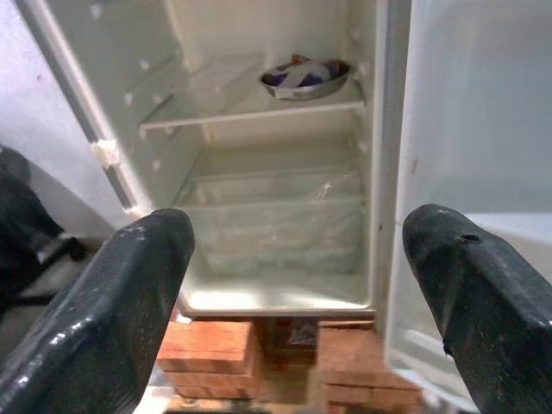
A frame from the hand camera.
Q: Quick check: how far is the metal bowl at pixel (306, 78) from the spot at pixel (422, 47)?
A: 314 mm
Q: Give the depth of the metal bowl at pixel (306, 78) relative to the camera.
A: 589 mm
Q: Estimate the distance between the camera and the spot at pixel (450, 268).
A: 78 mm
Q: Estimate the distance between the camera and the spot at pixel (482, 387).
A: 69 mm
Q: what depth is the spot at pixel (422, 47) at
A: 294 mm
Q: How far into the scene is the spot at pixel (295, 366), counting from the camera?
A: 903 mm
